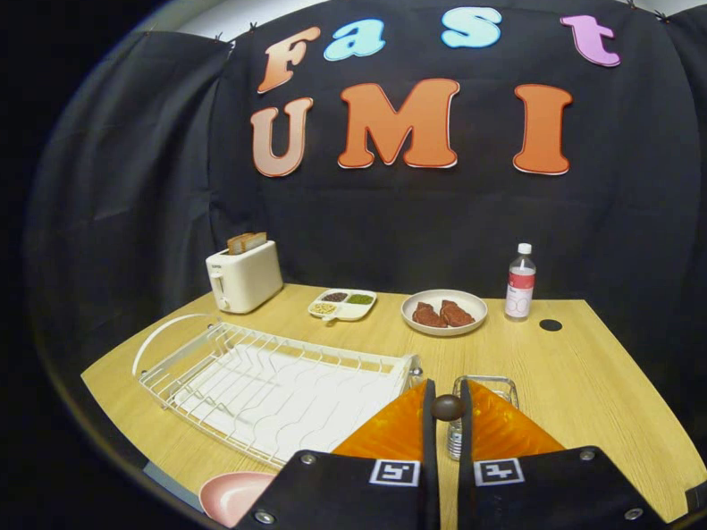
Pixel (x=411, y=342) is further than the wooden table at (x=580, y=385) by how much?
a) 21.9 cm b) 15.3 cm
a
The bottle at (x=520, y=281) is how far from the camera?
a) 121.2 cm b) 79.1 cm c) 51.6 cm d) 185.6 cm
c
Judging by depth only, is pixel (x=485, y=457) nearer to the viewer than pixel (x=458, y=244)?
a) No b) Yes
b
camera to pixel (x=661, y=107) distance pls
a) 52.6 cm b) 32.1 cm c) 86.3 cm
b
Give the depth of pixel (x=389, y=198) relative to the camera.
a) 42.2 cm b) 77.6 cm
b
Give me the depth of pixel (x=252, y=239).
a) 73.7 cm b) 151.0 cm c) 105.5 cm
a
